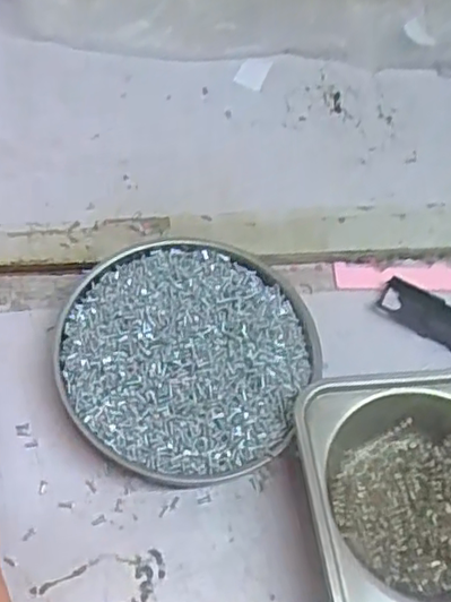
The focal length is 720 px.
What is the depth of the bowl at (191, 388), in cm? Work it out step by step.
Edge pixels: (52, 362), (322, 362)
Actual span ≈ 14.1 cm
Span in the image = 322 - 52 = 270 px
Depth = focal length · actual span / span in the image = 720 · 14.1 / 270 = 37.6 cm
